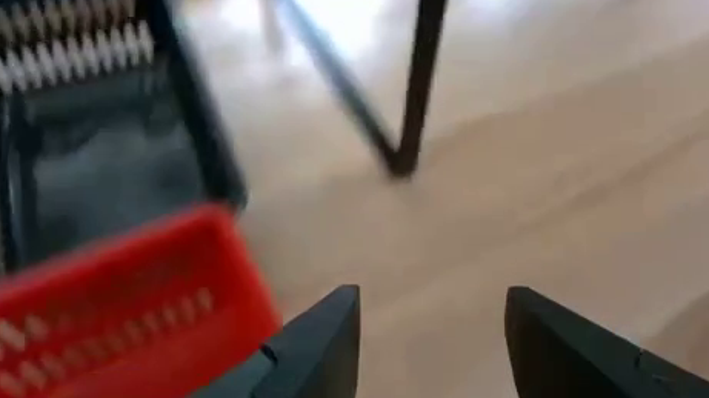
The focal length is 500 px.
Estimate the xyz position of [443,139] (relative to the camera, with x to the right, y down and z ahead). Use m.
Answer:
(0.048, -0.032, 0.265)

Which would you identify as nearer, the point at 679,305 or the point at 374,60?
the point at 679,305

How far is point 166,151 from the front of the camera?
252mm

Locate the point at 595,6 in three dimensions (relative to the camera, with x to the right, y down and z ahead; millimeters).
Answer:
(162, -129, 326)

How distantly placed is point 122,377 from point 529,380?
170 mm

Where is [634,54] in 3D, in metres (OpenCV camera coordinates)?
(0.177, -0.091, 0.303)

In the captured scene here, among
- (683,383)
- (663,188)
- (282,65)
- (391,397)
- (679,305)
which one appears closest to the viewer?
(683,383)

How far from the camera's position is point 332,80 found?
0.935 feet

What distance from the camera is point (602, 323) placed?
0.698 ft

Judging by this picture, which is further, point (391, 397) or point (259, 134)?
point (259, 134)

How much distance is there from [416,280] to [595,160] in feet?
0.404

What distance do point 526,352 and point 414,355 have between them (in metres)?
0.124

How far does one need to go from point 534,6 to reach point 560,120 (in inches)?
3.78

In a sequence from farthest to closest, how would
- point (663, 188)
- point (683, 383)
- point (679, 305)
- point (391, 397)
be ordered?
point (663, 188) → point (679, 305) → point (391, 397) → point (683, 383)

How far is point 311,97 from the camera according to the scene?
0.911 feet

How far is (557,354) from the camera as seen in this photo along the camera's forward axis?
76mm

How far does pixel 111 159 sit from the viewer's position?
0.250 meters

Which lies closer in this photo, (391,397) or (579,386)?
(579,386)

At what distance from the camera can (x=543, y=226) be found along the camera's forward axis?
238 mm

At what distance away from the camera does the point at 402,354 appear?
8.09 inches

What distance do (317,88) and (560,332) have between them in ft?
0.746

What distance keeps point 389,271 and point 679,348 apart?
134 millimetres

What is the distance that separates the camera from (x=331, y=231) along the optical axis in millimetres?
235
